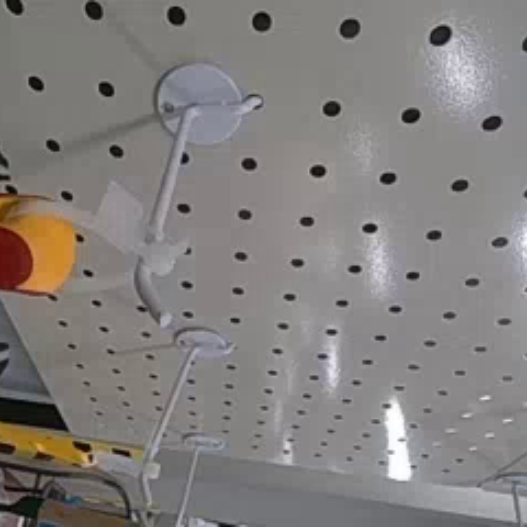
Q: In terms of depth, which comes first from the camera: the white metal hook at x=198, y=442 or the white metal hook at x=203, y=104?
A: the white metal hook at x=203, y=104
